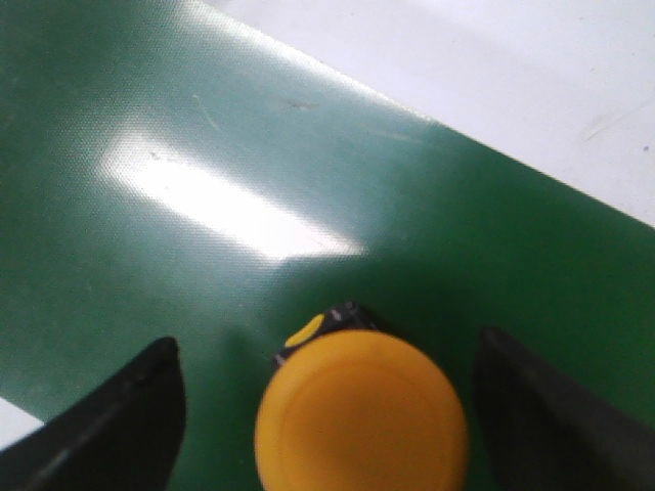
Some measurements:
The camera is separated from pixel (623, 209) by 24 centimeters.
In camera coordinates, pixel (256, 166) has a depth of 17 centimeters.
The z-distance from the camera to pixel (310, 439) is 10 centimeters.
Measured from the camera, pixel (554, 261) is 17 centimeters away.
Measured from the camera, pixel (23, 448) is 7 centimeters away.
